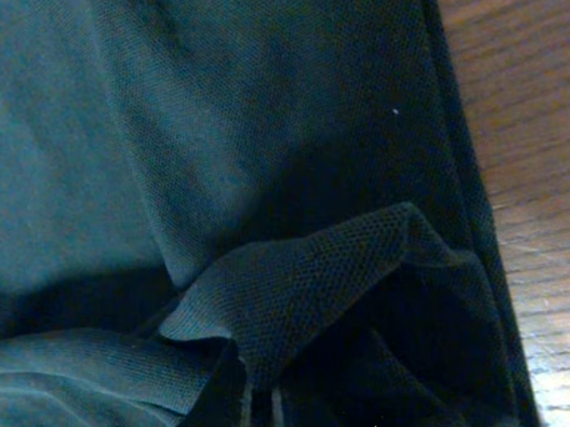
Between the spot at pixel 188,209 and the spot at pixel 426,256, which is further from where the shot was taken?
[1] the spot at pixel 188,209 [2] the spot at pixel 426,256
[1] the spot at pixel 188,209
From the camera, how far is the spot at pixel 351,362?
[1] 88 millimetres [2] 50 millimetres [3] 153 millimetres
[1] 88 millimetres
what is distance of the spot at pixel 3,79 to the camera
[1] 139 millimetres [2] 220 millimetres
[1] 139 millimetres
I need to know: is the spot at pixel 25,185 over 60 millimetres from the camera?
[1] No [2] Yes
[2] Yes
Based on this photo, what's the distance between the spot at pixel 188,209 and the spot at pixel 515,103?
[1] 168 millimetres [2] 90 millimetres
[2] 90 millimetres
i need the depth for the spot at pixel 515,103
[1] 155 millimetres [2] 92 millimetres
[2] 92 millimetres
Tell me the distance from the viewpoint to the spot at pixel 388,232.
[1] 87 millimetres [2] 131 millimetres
[1] 87 millimetres
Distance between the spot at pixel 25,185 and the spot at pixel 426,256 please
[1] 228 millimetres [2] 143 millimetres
[2] 143 millimetres
